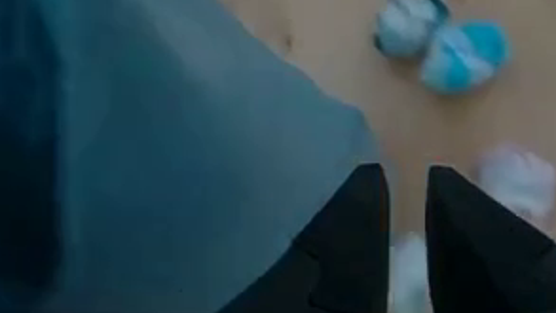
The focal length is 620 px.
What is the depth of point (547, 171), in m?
0.352
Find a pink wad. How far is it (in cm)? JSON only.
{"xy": [513, 181], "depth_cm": 35.1}
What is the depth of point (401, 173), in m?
0.406
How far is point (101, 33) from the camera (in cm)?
22.1
